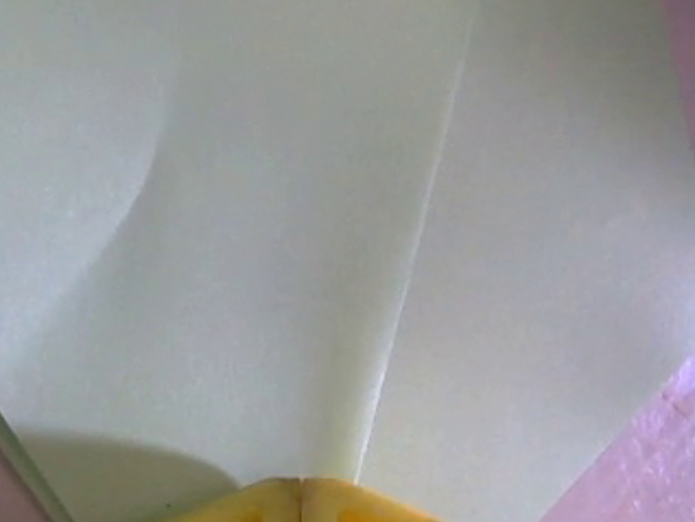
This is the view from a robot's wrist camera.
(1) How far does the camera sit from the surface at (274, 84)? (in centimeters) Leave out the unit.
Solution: 8.5
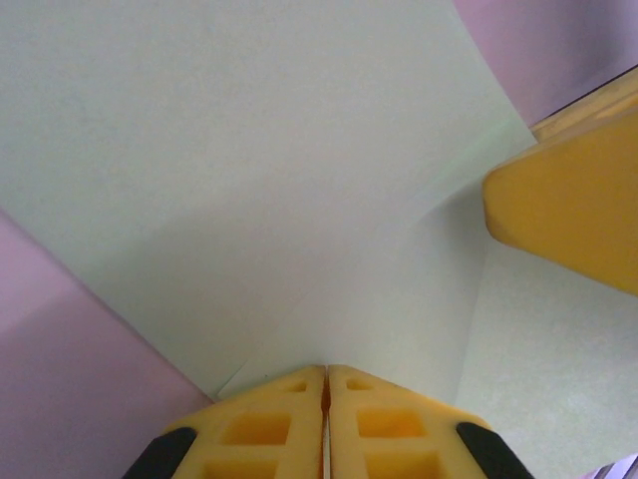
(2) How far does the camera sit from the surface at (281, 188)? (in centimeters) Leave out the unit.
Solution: 8.0
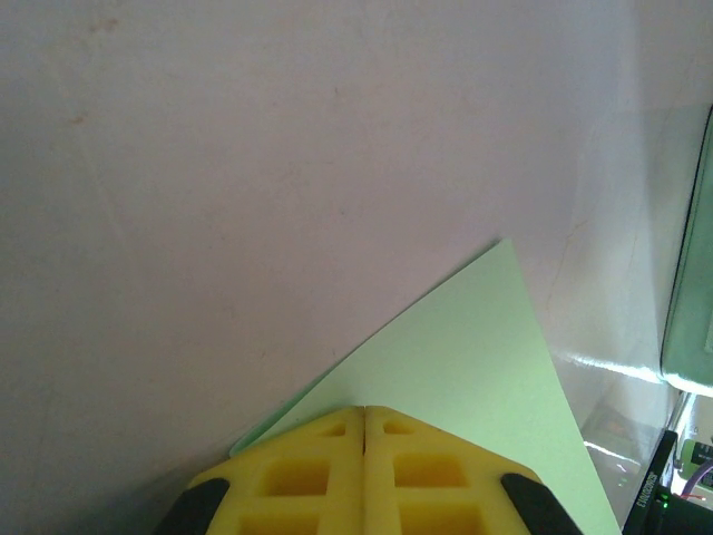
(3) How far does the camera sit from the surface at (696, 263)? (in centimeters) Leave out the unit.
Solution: 34.4
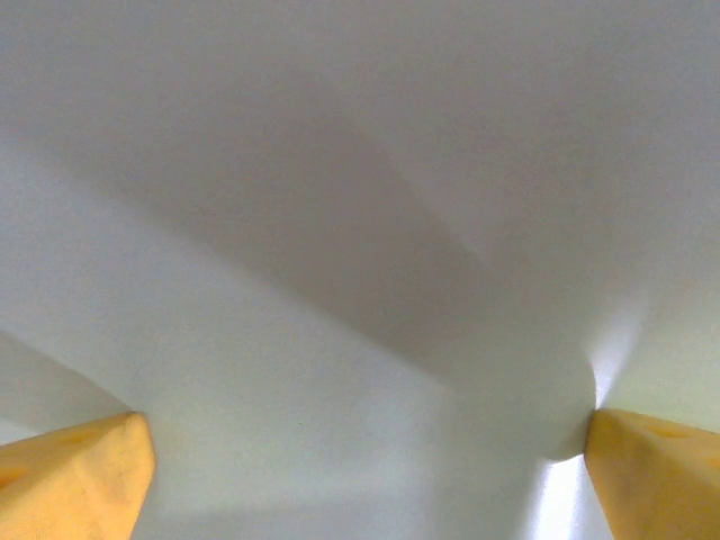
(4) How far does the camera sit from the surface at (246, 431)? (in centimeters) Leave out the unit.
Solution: 9.4
